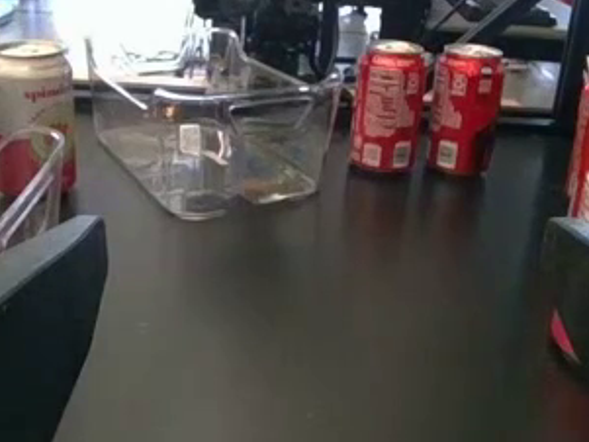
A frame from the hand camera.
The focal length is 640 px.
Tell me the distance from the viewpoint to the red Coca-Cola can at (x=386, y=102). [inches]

22.4in

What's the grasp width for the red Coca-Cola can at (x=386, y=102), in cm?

6.0cm

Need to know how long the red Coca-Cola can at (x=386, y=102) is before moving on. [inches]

4.7in

